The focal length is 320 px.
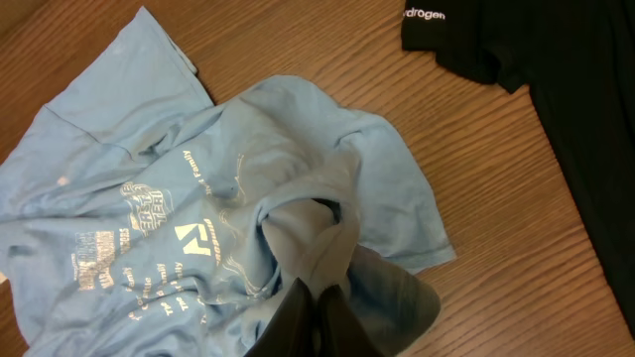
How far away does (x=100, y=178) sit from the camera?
391 mm

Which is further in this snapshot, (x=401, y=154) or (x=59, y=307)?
(x=59, y=307)

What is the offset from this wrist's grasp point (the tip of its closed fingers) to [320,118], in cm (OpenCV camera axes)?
(0.7, -9.8, 25.4)

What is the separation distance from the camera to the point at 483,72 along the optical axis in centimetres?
32.4

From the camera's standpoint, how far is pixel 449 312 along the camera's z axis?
0.343m

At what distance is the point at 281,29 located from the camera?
0.358 m

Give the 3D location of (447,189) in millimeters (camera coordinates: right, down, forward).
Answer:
(141, 13, 341)

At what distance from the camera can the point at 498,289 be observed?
0.337m

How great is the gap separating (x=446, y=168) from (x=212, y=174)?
25.6 centimetres

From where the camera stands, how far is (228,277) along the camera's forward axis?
0.354 metres

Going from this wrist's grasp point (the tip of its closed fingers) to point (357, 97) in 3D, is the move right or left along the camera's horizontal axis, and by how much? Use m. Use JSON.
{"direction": "right", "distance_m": 0.047}

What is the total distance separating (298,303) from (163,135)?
13.86 inches

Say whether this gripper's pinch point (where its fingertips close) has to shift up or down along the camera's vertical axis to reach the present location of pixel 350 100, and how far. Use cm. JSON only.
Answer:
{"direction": "up", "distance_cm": 11.8}

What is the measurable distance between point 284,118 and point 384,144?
11.1 centimetres

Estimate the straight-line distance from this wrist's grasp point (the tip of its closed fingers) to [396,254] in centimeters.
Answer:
26.5

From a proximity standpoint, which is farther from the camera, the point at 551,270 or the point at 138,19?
the point at 138,19

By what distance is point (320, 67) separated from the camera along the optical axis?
0.354m

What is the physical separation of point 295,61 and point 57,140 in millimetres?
311

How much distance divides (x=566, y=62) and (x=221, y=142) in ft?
1.189

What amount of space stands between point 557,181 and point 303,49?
30.1cm

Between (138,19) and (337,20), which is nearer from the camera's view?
(337,20)

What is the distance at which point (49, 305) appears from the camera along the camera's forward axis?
1.282 ft

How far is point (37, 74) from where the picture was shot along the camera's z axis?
39.7 cm

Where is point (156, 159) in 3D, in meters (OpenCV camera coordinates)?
(-0.184, -0.021, 0.372)

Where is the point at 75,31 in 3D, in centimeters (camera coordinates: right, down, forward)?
(-29.2, -17.9, 38.9)
